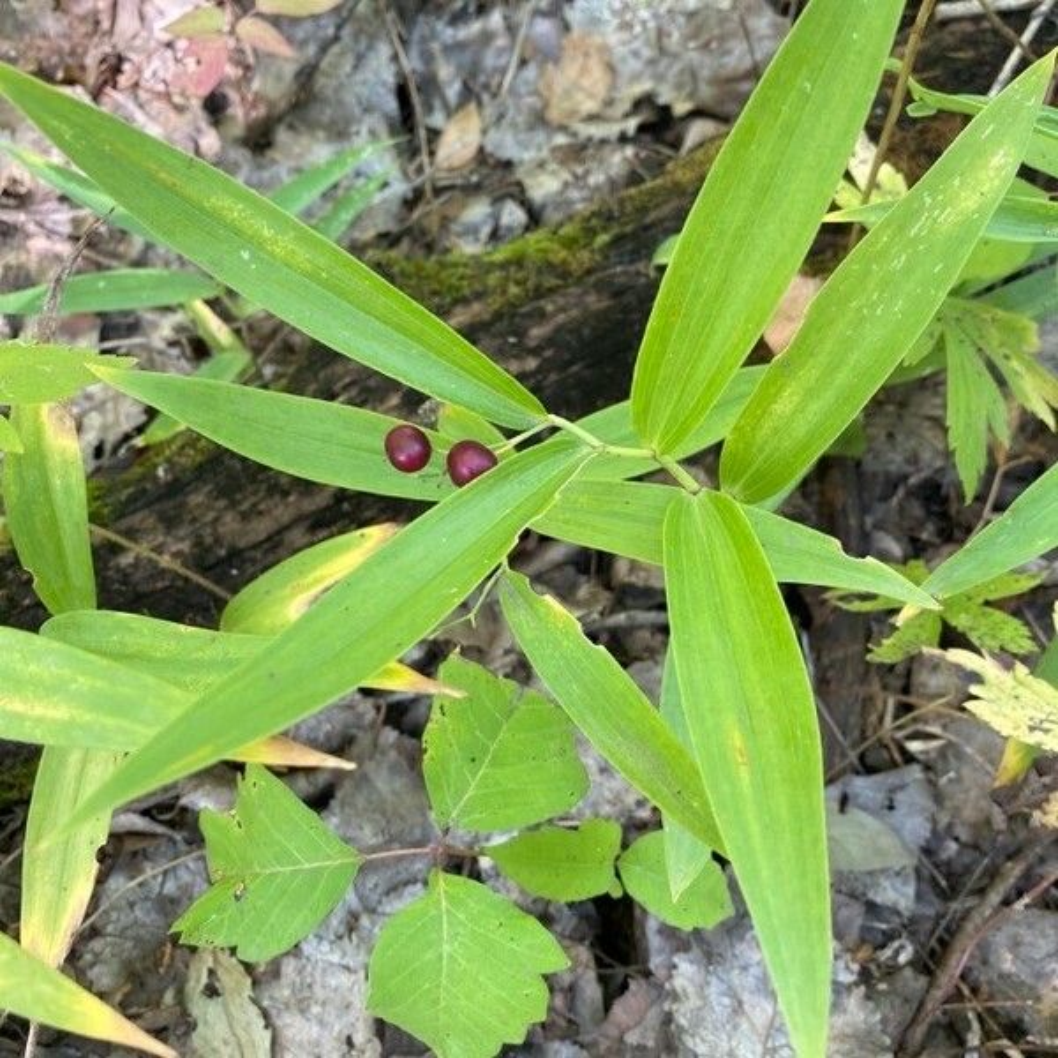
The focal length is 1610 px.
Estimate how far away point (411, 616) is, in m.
0.240
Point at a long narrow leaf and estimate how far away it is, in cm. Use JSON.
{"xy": [355, 623], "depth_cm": 23.7}
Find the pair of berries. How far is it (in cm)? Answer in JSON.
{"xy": [420, 452], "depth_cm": 27.7}
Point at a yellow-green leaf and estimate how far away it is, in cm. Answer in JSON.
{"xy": [879, 300], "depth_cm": 25.8}
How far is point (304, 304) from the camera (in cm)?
26.6
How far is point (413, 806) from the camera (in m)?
0.352
